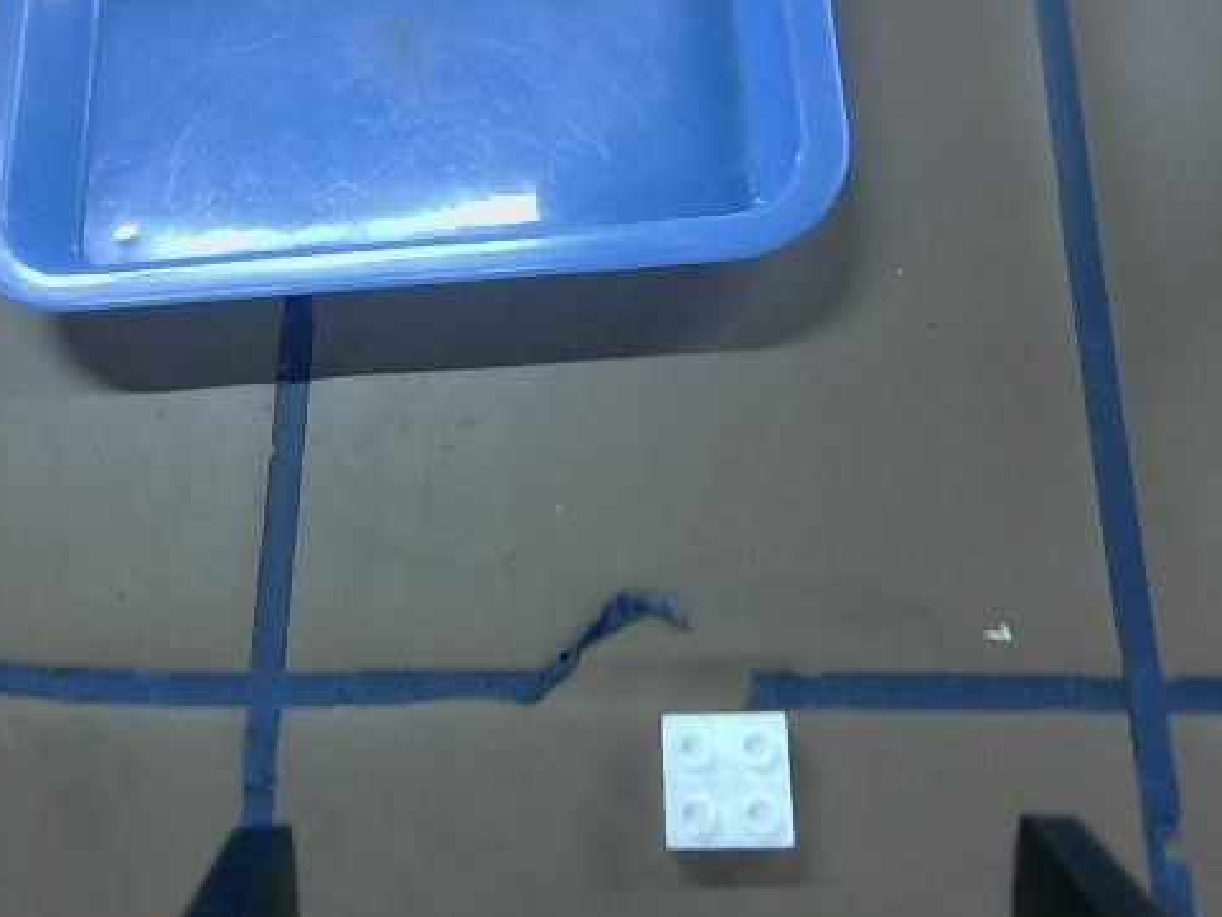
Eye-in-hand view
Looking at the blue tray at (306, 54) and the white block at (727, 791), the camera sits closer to the white block.
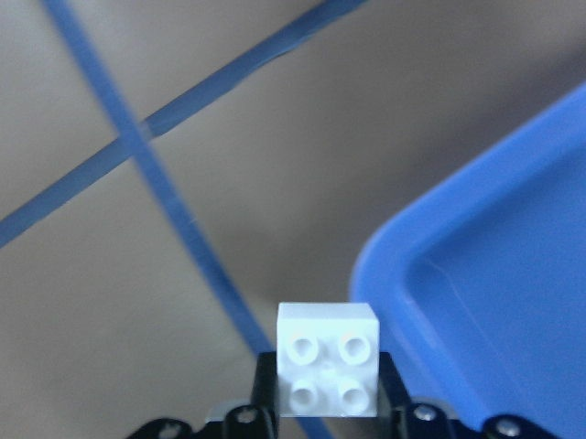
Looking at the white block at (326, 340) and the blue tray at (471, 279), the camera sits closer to the white block.
